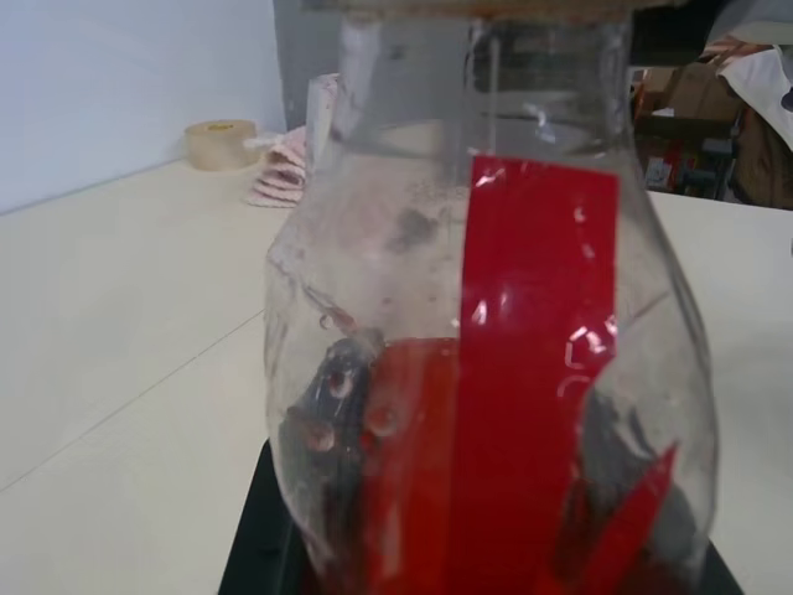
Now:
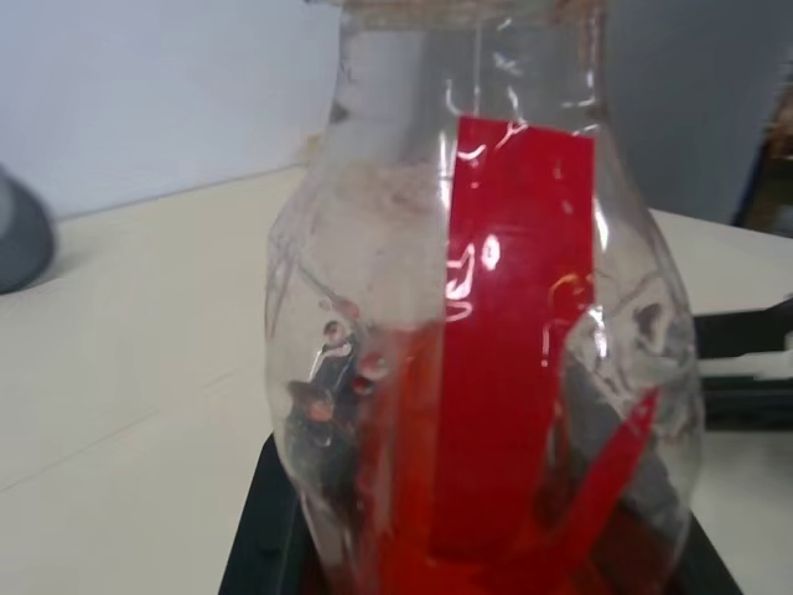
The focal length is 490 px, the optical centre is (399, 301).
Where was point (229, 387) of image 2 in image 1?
[121, 431]
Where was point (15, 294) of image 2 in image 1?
out of view
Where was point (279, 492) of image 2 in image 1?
on the gripper
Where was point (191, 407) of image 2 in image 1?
[78, 461]
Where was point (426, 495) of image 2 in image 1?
on the gripper
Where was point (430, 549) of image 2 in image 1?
on the gripper
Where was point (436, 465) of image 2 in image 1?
on the gripper
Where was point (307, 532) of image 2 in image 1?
on the gripper
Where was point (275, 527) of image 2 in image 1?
on the gripper
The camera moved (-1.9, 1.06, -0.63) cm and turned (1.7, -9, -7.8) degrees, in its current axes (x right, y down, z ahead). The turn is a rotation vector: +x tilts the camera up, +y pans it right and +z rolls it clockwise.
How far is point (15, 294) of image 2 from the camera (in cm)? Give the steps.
Match in image 1: out of view, so can't triangulate
Depth by eye: about 42.0 cm
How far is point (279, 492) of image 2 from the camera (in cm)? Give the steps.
Match in image 1: it moves with the camera, so can't triangulate
Depth by eye: about 6.5 cm
